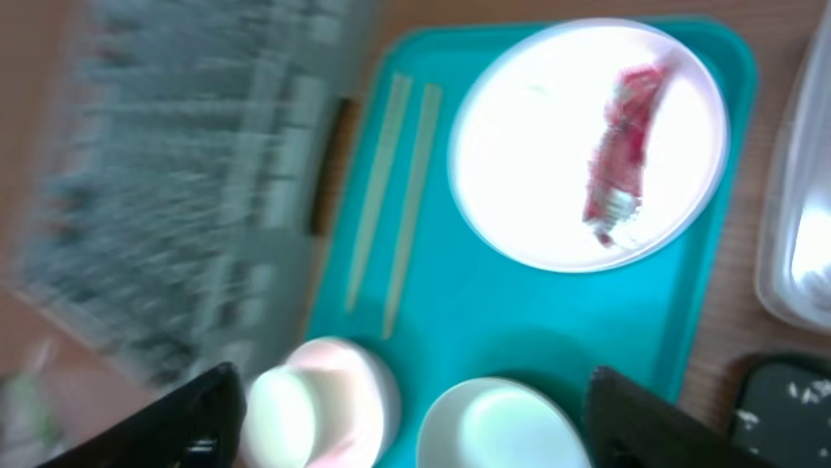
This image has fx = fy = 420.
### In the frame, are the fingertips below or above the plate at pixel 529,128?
The fingertips appear below the plate at pixel 529,128 in the frame.

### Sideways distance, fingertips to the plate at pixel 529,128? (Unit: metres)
About 0.095 m to the right.

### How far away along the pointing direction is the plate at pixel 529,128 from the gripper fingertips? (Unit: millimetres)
282 mm along the approach axis.

